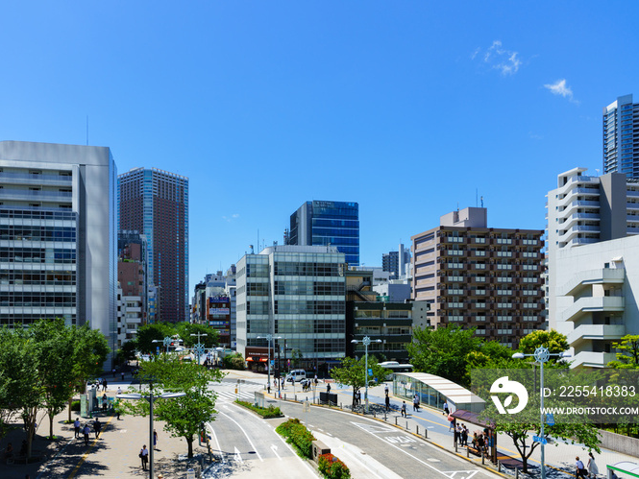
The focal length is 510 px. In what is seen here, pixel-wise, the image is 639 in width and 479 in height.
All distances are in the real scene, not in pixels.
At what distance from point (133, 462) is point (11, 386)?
36.8ft

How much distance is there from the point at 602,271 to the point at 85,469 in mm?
49764

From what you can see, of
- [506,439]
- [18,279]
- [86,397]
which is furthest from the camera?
[18,279]

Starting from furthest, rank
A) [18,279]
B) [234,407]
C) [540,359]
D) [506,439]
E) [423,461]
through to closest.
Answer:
1. [18,279]
2. [234,407]
3. [506,439]
4. [423,461]
5. [540,359]

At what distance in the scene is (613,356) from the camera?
51528 mm

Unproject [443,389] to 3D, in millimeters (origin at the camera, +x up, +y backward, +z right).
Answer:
(-14528, -49261, 12012)

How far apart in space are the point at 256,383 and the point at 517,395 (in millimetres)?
50515

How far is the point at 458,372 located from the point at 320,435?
26787 mm

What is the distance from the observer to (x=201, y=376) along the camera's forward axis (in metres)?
34.6

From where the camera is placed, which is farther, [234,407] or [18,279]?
[18,279]

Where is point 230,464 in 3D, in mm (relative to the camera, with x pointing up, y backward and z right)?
(-14283, -32275, -5676)

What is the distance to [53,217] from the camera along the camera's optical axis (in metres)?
79.6

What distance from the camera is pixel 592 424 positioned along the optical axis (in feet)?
97.2

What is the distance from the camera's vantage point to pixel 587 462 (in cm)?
3245

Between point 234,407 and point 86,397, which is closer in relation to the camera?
point 86,397

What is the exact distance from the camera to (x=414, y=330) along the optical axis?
227 feet

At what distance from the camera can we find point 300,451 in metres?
34.5

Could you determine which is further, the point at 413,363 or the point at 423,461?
the point at 413,363

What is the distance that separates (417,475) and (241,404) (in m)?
30.0

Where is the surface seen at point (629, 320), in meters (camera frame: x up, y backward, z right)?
(-8.12, -51.12, 31.20)

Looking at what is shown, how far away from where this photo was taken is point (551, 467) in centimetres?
3165

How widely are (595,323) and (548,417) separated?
31486mm

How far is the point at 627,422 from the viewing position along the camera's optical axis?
35363mm
